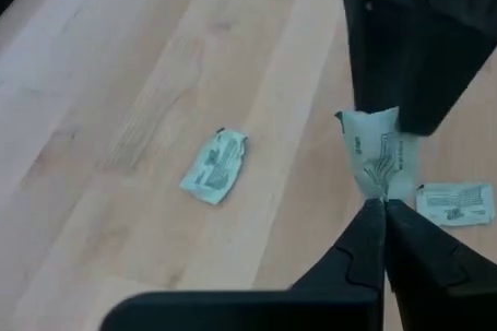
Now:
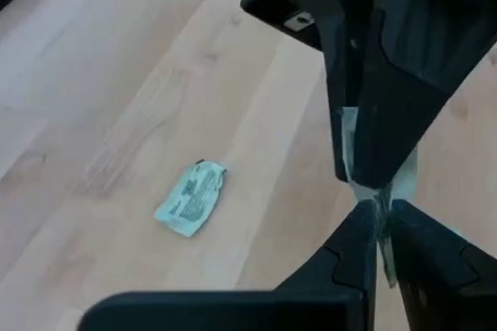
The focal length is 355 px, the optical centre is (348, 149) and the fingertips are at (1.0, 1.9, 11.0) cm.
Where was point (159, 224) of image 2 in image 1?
[185, 194]
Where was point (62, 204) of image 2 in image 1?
[94, 180]
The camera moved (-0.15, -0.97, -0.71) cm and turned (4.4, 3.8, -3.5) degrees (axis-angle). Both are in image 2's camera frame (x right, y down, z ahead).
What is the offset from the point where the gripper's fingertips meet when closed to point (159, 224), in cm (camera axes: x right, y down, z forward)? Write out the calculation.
Match in image 1: (185, 194)
Lens distortion: small, but the shift is too small to rely on once the turn is undone
Estimated depth: about 25.1 cm
Right of the camera: about -13.5 cm
Down from the camera: about 5.4 cm
From the fingertips = (right, down, depth) - fingertips = (-13.5, 5.4, 25.1) - (1.0, 1.9, 11.0) = (-14.5, 3.5, 14.1) cm
Between the fingers? no
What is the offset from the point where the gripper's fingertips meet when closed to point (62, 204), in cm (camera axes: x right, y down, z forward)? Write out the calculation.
Match in image 1: (94, 180)
Lens distortion: small, but the shift is too small to rely on once the turn is undone
Estimated depth: about 25.1 cm
Right of the camera: about -20.5 cm
Down from the camera: about 4.0 cm
From the fingertips = (right, down, depth) - fingertips = (-20.5, 4.0, 25.1) - (1.0, 1.9, 11.0) = (-21.5, 2.1, 14.1) cm
Between the fingers? no
